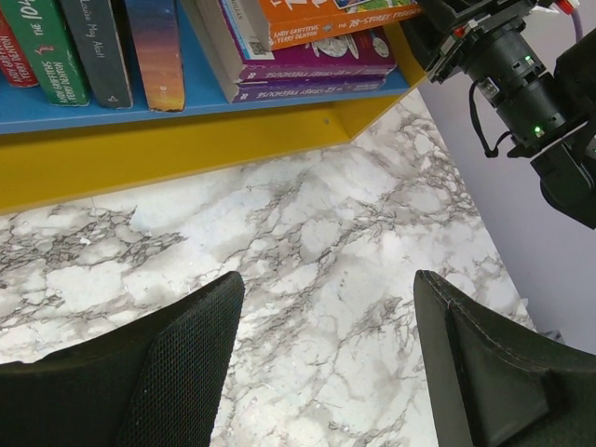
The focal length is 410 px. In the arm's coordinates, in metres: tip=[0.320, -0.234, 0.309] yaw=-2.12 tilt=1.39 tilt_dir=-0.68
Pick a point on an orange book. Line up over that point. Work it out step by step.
Orange book: pixel (292, 22)
Where the gripper would land: (143, 372)
Gap right in the picture ≈ 0.013 m
Gap up in the picture ≈ 0.238 m
Picture right, in the arm's axes = (cos(yaw), sin(yaw)) = (cos(-2.12), sin(-2.12)) = (-0.522, -0.853)
Picture up, in the arm's axes = (-sin(yaw), cos(yaw)) = (0.853, -0.522)
Move = gap right × picture right + gap up × picture up = 0.013 × (-0.522, -0.853) + 0.238 × (0.853, -0.522) = (0.196, -0.135) m
New position = tip + move = (0.320, -0.234) + (0.196, -0.135) = (0.516, -0.369) m
Length of the move = √(0.196² + (-0.135)²) = 0.238 m
Already lined up (within 0.02 m)? 0.238 ≥ 0.02, so no
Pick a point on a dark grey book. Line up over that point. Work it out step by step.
Dark grey book: pixel (109, 88)
Where the gripper would land: (143, 372)
Gap right in the picture ≈ -0.089 m
Gap up in the picture ≈ 0.149 m
Picture right, in the arm's axes = (cos(yaw), sin(yaw)) = (cos(-2.12), sin(-2.12)) = (-0.522, -0.853)
Picture up, in the arm's axes = (-sin(yaw), cos(yaw)) = (0.853, -0.522)
Move = gap right × picture right + gap up × picture up = -0.089 × (-0.522, -0.853) + 0.149 × (0.853, -0.522) = (0.174, -0.002) m
New position = tip + move = (0.320, -0.234) + (0.174, -0.002) = (0.494, -0.236) m
Length of the move = √(0.174² + (-0.002)²) = 0.174 m
Already lined up (within 0.02 m)? 0.174 ≥ 0.02, so no
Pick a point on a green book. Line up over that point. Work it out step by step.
Green book: pixel (54, 50)
Where the gripper would land: (143, 372)
Gap right in the picture ≈ -0.117 m
Gap up in the picture ≈ 0.135 m
Picture right, in the arm's axes = (cos(yaw), sin(yaw)) = (cos(-2.12), sin(-2.12)) = (-0.522, -0.853)
Picture up, in the arm's axes = (-sin(yaw), cos(yaw)) = (0.853, -0.522)
Move = gap right × picture right + gap up × picture up = -0.117 × (-0.522, -0.853) + 0.135 × (0.853, -0.522) = (0.176, 0.029) m
New position = tip + move = (0.320, -0.234) + (0.176, 0.029) = (0.496, -0.205) m
Length of the move = √(0.176² + 0.029²) = 0.178 m
Already lined up (within 0.02 m)? 0.178 ≥ 0.02, so no
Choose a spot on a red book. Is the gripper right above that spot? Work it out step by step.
Red book: pixel (10, 55)
Where the gripper would land: (143, 372)
Gap right in the picture ≈ -0.137 m
Gap up in the picture ≈ 0.140 m
Picture right, in the arm's axes = (cos(yaw), sin(yaw)) = (cos(-2.12), sin(-2.12)) = (-0.522, -0.853)
Picture up, in the arm's axes = (-sin(yaw), cos(yaw)) = (0.853, -0.522)
Move = gap right × picture right + gap up × picture up = -0.137 × (-0.522, -0.853) + 0.140 × (0.853, -0.522) = (0.191, 0.044) m
New position = tip + move = (0.320, -0.234) + (0.191, 0.044) = (0.511, -0.190) m
Length of the move = √(0.191² + 0.044²) = 0.196 m
Lined up (within 0.02 m)? 0.196 ≥ 0.02, so no
